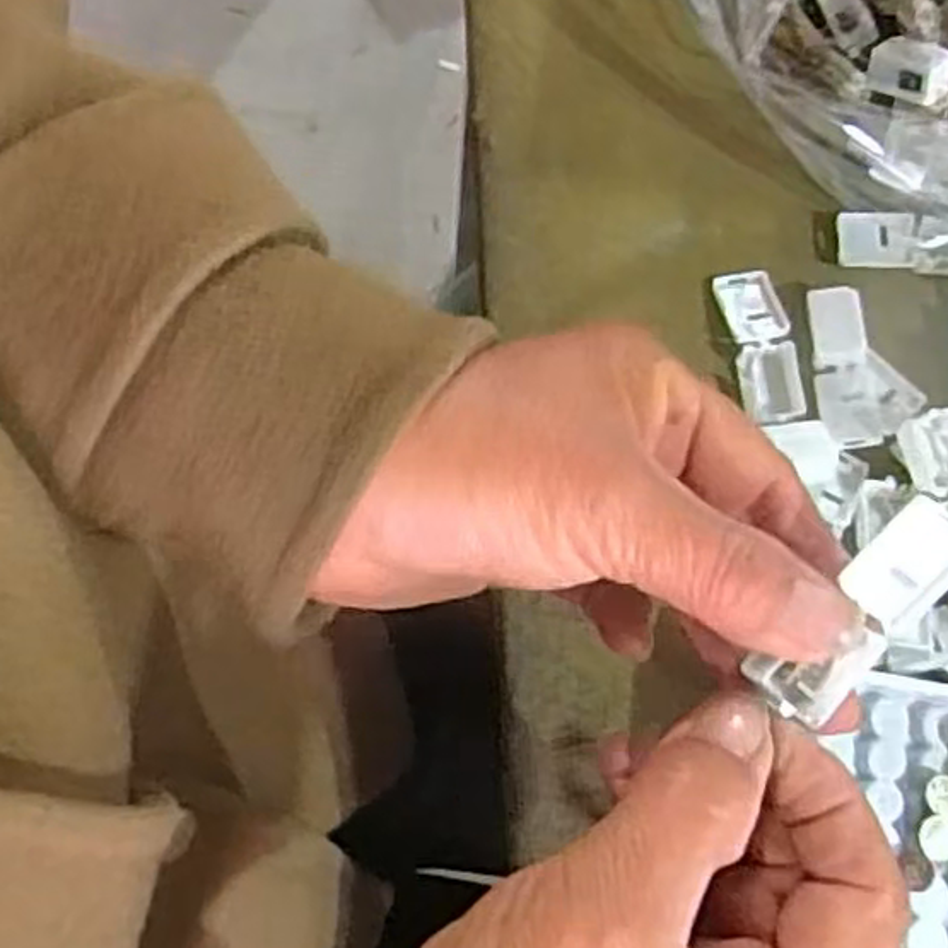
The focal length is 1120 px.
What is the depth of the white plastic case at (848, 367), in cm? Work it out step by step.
Edge pixels: (828, 287), (853, 448)
Actual size ≈ 5.5 cm
Size in pixels = √((853 − 828)² + (448 − 287)²) = 163 px
Depth = focal length × actual size / size in pixels = 1120 × 5.5 / 163 = 37.8 cm
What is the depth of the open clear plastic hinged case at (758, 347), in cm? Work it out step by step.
Edge pixels: (741, 272), (781, 423)
Actual size ≈ 5.3 cm
Size in pixels = √((781 − 741)² + (423 − 272)²) = 156 px
Depth = focal length × actual size / size in pixels = 1120 × 5.3 / 156 = 38.1 cm
